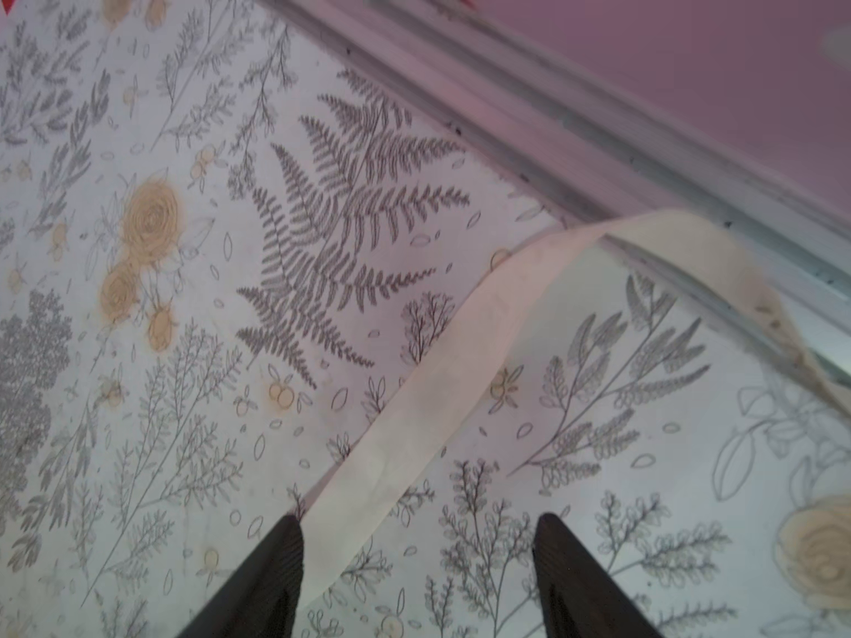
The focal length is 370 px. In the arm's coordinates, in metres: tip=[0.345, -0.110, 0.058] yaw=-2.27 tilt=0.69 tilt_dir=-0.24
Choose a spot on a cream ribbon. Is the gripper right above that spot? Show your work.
Cream ribbon: at (426, 410)
Where the gripper would land: (457, 487)
Error right in the picture ≈ -0.011 m
Error up in the picture ≈ 0.026 m
Picture right, in the arm's axes = (cos(yaw), sin(yaw)) = (cos(-2.27), sin(-2.27)) = (-0.644, -0.765)
Picture up, in the arm's axes = (-sin(yaw), cos(yaw)) = (0.765, -0.644)
Move = error right × picture right + error up × picture up = -0.011 × (-0.644, -0.765) + 0.026 × (0.765, -0.644) = (0.027, -0.008) m
Target = tip + move = (0.345, -0.110) + (0.027, -0.008) = (0.372, -0.118) m
Distance to move = √(0.027² + (-0.008)²) = 0.028 m
Lined up (within 0.02 m)? 0.028 ≥ 0.02, so no
